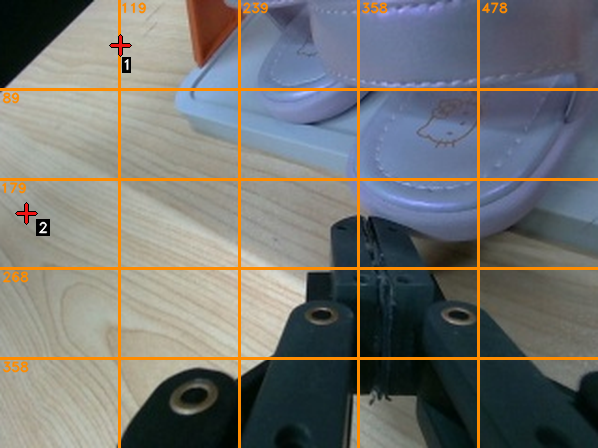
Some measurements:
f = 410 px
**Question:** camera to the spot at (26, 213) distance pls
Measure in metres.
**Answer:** About 0.250 meters

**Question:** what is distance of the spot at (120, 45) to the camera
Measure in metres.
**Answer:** About 0.325 meters

